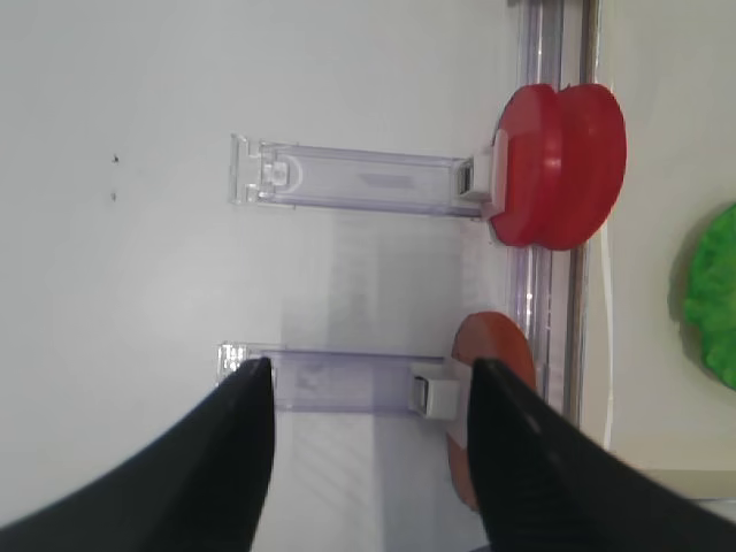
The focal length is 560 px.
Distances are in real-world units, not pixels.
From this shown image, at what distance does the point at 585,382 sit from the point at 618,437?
0.04 metres

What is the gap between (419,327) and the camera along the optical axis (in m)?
0.33

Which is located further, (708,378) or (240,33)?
(708,378)

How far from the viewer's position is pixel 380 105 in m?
0.33

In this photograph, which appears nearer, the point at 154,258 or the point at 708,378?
the point at 154,258

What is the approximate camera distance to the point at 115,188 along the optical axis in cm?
30.9

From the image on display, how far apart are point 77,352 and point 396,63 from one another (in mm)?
239

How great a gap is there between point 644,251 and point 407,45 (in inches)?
7.41

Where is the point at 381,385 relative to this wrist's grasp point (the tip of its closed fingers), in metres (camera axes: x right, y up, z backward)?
(0.006, -0.049, -0.201)

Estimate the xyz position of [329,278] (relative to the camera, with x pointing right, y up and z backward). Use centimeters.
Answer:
(-2.3, -1.6, -32.2)

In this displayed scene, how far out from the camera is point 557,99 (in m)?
0.26

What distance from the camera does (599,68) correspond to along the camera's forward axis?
34.3 centimetres

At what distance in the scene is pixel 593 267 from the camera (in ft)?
1.12

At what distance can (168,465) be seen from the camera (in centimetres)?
7.7

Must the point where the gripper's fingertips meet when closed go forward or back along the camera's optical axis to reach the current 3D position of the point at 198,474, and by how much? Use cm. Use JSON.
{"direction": "back", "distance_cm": 4.7}

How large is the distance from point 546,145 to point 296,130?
0.462 feet

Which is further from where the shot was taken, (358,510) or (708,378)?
(708,378)

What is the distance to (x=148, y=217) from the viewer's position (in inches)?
12.24

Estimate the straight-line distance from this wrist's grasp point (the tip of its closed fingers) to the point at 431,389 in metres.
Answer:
0.17

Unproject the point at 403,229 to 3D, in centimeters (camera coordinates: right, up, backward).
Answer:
(2.0, 1.2, -32.7)

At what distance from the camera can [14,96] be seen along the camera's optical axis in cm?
30.5

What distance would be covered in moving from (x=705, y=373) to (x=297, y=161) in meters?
0.28

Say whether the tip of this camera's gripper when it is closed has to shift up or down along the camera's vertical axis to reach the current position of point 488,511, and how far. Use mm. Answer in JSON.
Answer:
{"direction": "down", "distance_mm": 20}

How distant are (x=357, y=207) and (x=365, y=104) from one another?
60mm

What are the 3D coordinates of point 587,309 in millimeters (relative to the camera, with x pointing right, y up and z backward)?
(131, -36, -339)
